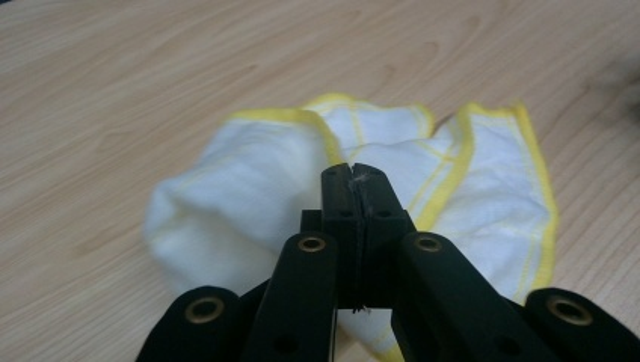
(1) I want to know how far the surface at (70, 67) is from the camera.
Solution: Approx. 0.230 m.
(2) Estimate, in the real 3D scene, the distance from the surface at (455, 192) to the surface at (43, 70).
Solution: Approx. 0.283 m.
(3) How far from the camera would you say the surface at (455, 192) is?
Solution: Approx. 0.164 m.
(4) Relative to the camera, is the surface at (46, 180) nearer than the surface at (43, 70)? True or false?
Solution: True.
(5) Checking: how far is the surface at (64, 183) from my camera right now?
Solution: Approx. 0.183 m.
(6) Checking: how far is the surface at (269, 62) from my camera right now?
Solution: Approx. 0.230 m.
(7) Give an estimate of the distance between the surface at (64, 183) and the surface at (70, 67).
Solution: Approx. 0.100 m.
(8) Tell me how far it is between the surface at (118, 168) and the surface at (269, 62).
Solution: Approx. 0.118 m.
